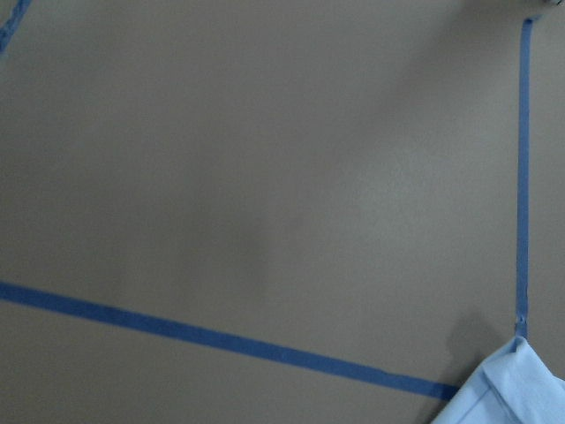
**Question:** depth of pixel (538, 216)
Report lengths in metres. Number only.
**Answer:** 0.322

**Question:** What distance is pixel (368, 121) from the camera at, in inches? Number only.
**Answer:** 12.4

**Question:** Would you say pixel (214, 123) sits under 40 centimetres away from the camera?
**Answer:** Yes.

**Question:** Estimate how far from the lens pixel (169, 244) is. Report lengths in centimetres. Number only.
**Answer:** 25.8

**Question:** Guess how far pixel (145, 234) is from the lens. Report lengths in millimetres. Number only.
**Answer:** 256

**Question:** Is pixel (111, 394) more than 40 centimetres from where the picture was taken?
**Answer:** No.

